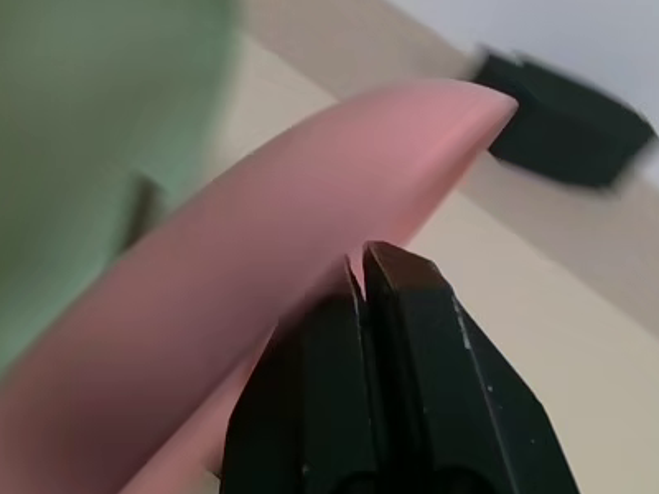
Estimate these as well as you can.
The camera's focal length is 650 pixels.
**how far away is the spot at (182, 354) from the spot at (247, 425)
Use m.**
Around 0.014 metres.

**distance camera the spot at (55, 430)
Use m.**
0.072 metres or so.

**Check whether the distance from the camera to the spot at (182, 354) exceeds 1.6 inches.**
yes

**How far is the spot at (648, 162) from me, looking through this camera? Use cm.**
Approximately 57.5 centimetres.

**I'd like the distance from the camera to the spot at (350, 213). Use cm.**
Somewhere near 8.4 centimetres.

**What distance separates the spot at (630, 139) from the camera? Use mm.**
Around 508 millimetres.

